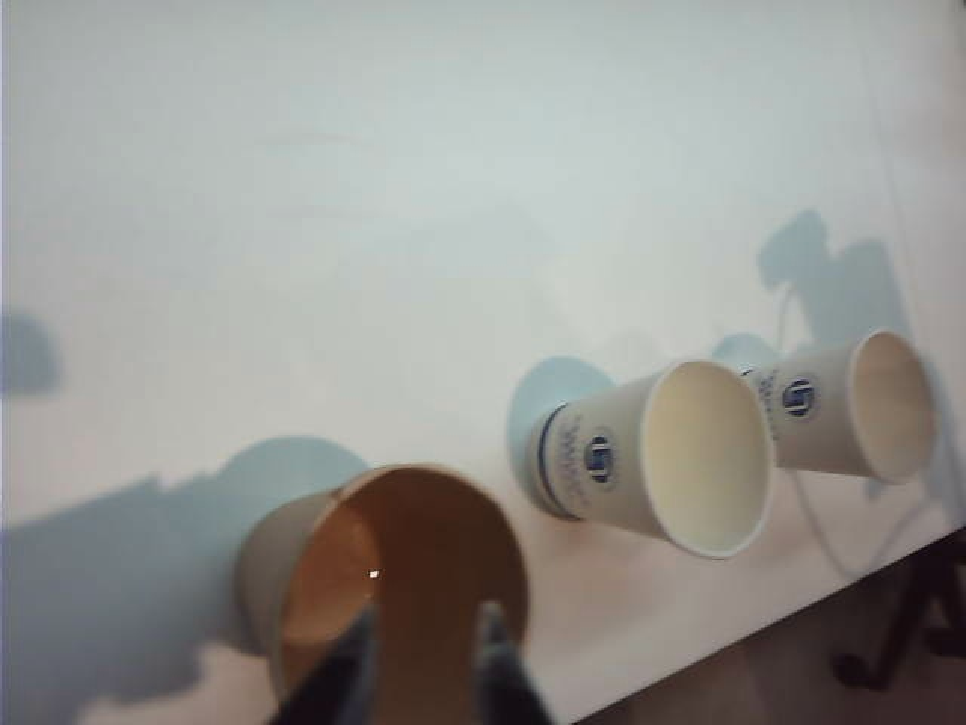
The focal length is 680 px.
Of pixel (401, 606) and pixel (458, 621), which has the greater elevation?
pixel (458, 621)
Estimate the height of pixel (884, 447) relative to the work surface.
7.4 cm
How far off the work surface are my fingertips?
17.3 cm
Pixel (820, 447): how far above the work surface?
6.7 cm
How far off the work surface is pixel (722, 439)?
7.4 cm
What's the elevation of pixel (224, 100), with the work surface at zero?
0.0 cm
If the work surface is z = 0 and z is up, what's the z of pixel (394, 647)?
3.4 cm
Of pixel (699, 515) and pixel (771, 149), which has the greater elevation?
pixel (699, 515)
